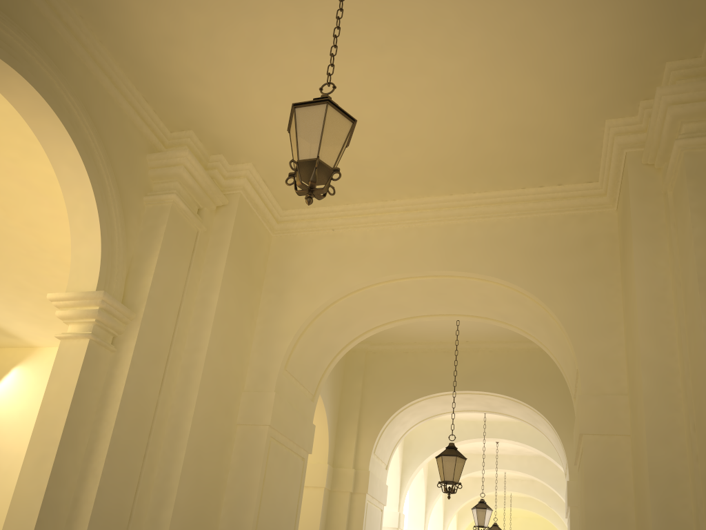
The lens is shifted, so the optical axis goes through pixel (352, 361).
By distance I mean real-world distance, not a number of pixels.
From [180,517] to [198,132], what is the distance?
438 cm

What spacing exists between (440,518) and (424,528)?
3.75 m

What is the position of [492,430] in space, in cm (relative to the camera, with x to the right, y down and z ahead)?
(379, 189, 1640)

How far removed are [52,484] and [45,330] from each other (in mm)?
9850

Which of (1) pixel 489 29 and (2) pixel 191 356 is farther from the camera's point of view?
(2) pixel 191 356

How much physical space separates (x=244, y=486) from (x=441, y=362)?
5824 millimetres

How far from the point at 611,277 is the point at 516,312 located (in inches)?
51.7

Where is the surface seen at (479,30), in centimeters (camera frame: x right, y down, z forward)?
(114, -298, 543)

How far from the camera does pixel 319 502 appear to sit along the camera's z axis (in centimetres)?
1113

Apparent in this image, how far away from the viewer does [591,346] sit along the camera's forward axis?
661 centimetres

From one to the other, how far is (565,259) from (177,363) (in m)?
4.65

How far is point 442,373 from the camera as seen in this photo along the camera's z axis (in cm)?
1183

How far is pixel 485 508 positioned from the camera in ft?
45.1

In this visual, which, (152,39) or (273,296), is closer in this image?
(152,39)

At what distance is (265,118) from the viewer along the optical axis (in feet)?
22.2

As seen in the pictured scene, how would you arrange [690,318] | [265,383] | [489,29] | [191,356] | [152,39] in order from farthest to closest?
[265,383], [191,356], [152,39], [489,29], [690,318]

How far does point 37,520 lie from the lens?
5.30m

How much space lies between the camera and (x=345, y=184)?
7.69 meters

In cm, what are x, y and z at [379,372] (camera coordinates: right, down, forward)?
(54, 22, 1223)

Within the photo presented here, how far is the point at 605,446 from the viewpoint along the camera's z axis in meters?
6.18

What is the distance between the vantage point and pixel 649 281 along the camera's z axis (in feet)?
18.6

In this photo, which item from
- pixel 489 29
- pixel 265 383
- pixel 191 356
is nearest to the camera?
pixel 489 29
